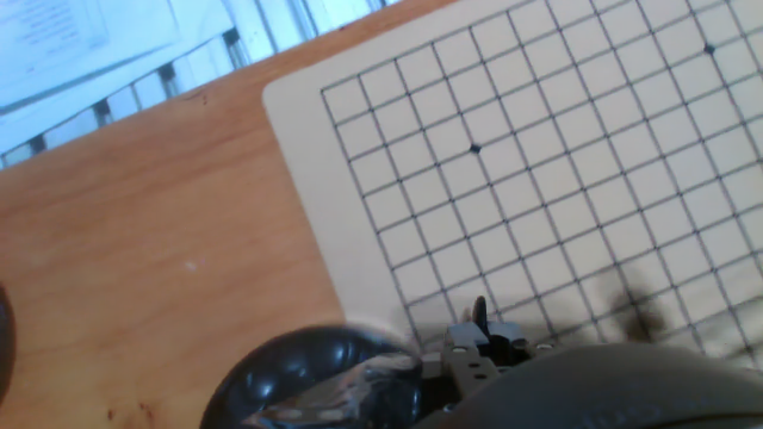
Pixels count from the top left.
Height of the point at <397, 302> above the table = 0.00 m.
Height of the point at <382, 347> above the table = 0.04 m.
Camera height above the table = 0.31 m.
